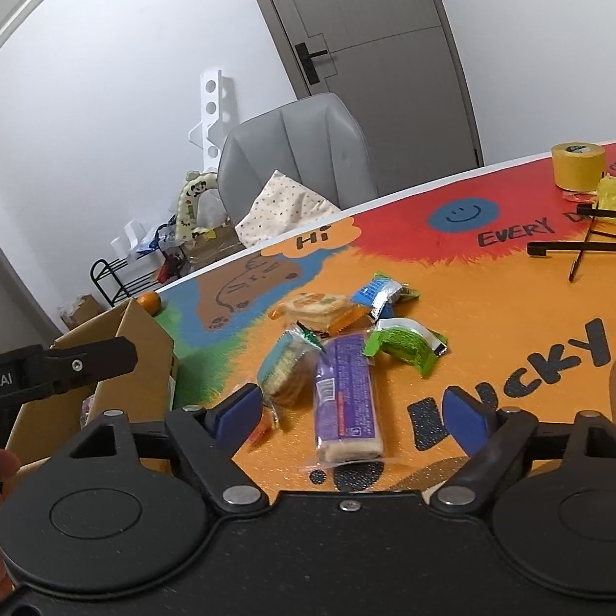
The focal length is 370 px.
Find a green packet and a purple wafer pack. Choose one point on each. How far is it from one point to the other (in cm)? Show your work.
Green packet: pixel (406, 344), depth ~ 27.6 cm
Purple wafer pack: pixel (346, 396), depth ~ 25.4 cm
Gap in the image plane ~ 5.7 cm
Depth gap = 27.6 - 25.4 = 2.2 cm
Straight-line distance = sqrt(gap in the image plane**2 + depth gap**2) = sqrt(5.7**2 + 2.2**2) = 6.1 cm
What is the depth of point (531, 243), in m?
0.337
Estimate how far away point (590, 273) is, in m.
0.294
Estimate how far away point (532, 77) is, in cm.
98.7
